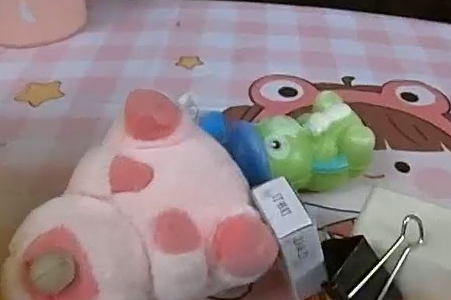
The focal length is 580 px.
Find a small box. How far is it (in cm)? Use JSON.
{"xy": [292, 234], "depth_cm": 21.0}
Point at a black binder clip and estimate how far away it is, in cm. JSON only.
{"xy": [368, 277], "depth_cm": 22.6}
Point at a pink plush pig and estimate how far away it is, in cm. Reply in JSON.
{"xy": [133, 234], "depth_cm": 19.5}
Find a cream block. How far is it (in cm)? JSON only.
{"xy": [422, 254], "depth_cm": 24.2}
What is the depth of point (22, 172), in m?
0.301
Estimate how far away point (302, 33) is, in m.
0.456
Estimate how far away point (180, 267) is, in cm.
20.0
